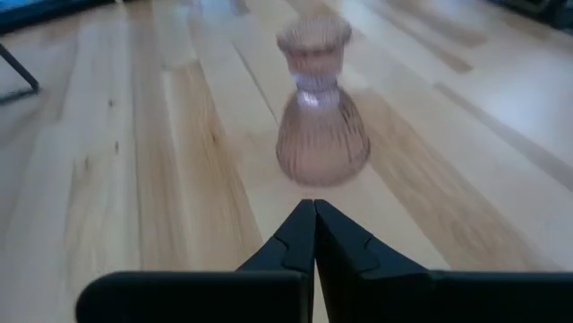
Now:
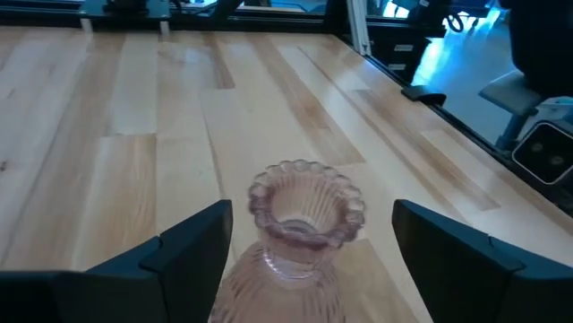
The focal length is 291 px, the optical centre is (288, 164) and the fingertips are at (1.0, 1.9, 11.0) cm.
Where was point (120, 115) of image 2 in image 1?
[168, 54]
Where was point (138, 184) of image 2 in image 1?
[197, 92]
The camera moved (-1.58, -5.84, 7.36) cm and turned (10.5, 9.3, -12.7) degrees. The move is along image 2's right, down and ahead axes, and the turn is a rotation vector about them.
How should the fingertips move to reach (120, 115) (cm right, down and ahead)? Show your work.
In image 1: (168, 54)
Lens distortion: small
With the camera's turn undone = (168, 54) rotated by (-10.5, -9.3, 12.7) degrees = (141, 77)
Disparity in y = 77 − 115 = -38 px
Pixels from centre = 77 − 164 = -87 px
Depth = (focal length × move down − pixels from centre × move ahead) ÷ disparity = (291 × (-5.84) − (-87) × 7.36) ÷ (-38) = (-1699.44 − (-640.32)) ÷ (-38) = -1059.12 ÷ (-38) = 27.9 cm
Right of the camera ≈ -16.3 cm
Down from the camera ≈ -4.8 cm
Offset = (right, down, depth) − fingertips = (-16.3, -4.8, 27.9) − (1.0, 1.9, 11.0) = (-17.3, -6.7, 16.9) cm
Would the fingertips close on that exact spot? no
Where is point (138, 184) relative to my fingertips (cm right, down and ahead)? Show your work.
In image 1: (197, 92)
Lens distortion: small
With the camera's turn undone = (197, 92) rotated by (-10.5, -9.3, 12.7) degrees = (160, 120)
Disparity in y = 120 − 184 = -64 px
Pixels from centre = 120 − 164 = -44 px
Depth = (focal length × move down − pixels from centre × move ahead) ÷ disparity = (291 × (-5.84) − (-44) × 7.36) ÷ (-64) = (-1699.44 − (-323.84)) ÷ (-64) = -1375.6 ÷ (-64) = 21.5 cm
Right of the camera = (x − centre x) × depth ÷ focal length = (138 − 288) × 21.5 ÷ 291 = -11.1 cm
Down from the camera = (y − centre y) × depth ÷ focal length = (184 − 164) × 21.5 ÷ 291 = 1.5 cm
Offset = (right, down, depth) − fingertips = (-11.1, 1.5, 21.5) − (1.0, 1.9, 11.0) = (-12.1, -0.4, 10.5) cm
Would the fingertips close on that exact spot? no
